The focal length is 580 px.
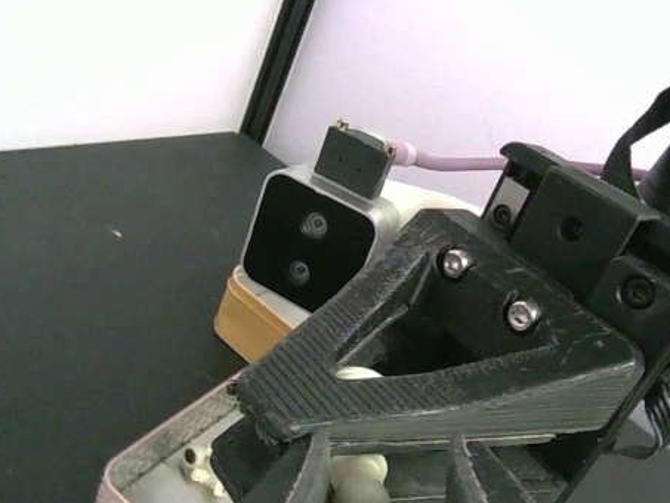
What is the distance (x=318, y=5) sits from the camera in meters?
0.80

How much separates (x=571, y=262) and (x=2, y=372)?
1.244ft

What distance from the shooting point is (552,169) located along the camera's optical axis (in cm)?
14.0

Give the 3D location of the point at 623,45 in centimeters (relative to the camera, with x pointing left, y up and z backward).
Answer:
(-30.9, 22.1, -60.0)

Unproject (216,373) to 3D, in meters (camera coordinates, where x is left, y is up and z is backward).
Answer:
(0.091, -0.095, -0.457)

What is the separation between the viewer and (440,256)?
0.14 meters

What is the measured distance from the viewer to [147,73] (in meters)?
0.70

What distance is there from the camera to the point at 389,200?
0.19 meters

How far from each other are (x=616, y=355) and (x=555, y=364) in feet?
0.05

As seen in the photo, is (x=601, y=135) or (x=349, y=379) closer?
(x=349, y=379)

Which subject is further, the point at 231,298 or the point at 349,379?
the point at 231,298

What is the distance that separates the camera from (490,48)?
680 millimetres

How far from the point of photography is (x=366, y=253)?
18.3 centimetres

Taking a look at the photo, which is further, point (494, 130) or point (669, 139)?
point (494, 130)

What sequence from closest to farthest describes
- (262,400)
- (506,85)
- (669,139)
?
(262,400)
(669,139)
(506,85)

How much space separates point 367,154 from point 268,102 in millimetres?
706

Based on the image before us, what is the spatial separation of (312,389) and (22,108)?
0.62 m

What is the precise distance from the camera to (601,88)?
2.036ft

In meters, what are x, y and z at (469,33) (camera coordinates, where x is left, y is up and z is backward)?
(-0.162, 0.261, -0.690)

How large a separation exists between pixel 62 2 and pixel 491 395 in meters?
0.61

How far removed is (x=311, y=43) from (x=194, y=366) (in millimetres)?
528

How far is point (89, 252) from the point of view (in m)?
0.52

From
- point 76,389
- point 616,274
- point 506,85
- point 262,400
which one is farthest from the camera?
point 506,85
